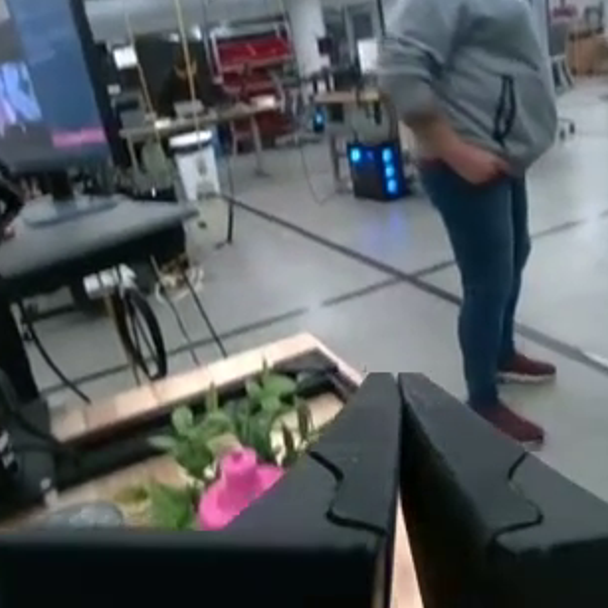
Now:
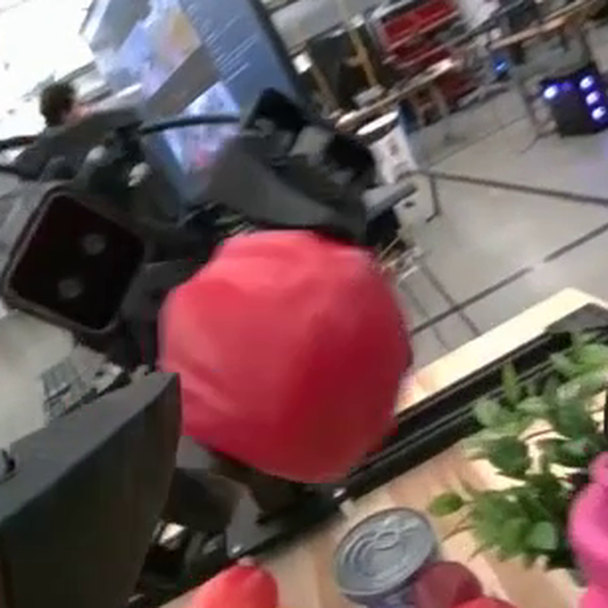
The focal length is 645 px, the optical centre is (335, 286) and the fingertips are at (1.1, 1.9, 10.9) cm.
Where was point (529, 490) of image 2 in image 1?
[197, 484]
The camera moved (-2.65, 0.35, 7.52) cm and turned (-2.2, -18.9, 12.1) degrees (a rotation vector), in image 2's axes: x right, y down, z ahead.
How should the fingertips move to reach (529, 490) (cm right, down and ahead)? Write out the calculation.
Match in image 1: (197, 484)
Lens distortion: small
With the camera's turn undone = (197, 484) rotated by (2.2, 18.9, -12.1) degrees = (452, 458)
Parallax in x = 452 - 529 = -77 px
Pixels from centre = 452 - 335 = 117 px
Depth = (focal length × move right - pixels from centre × move ahead) / parallax = (645 × (-2.65) - 117 × 7.52) / (-77) = (-1709.25 - 879.84) / (-77) = -2589.09 / (-77) = 33.6 cm
Right of the camera = (x - centre x) × depth / focal length = (529 - 335) × 33.6 / 645 = 10.1 cm
Down from the camera = (y - centre y) × depth / focal length = (490 - 286) × 33.6 / 645 = 10.6 cm
From the fingertips = (right, down, depth) - fingertips = (10.1, 10.6, 33.6) - (1.1, 1.9, 10.9) = (9.0, 8.7, 22.7) cm
Between the fingers? no
